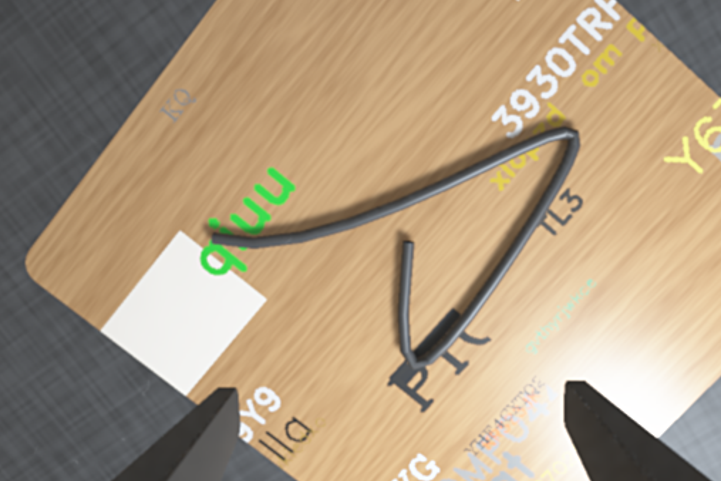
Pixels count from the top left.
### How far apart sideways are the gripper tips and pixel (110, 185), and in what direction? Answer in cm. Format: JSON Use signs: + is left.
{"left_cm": 14.5}

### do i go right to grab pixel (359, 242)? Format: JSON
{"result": false}

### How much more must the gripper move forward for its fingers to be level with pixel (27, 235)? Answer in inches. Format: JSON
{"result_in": 5.8}

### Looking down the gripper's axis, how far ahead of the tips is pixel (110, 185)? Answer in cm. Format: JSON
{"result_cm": 14.7}

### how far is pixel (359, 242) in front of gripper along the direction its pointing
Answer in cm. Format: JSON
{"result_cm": 14.6}

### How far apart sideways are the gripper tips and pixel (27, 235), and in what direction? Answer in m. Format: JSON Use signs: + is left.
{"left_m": 0.191}

